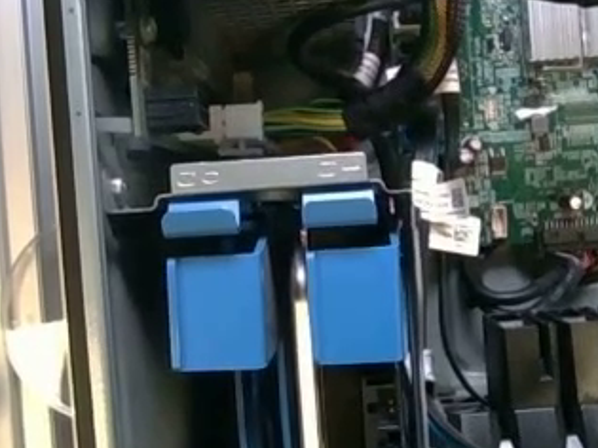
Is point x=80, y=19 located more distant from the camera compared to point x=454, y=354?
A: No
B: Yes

A: No

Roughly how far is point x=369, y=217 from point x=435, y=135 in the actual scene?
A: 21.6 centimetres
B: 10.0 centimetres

B: 10.0 centimetres

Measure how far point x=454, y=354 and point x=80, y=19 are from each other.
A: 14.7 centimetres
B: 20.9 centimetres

B: 20.9 centimetres

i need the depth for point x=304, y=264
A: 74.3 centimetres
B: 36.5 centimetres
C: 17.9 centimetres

C: 17.9 centimetres

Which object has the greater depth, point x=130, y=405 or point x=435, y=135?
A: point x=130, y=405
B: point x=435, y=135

B: point x=435, y=135

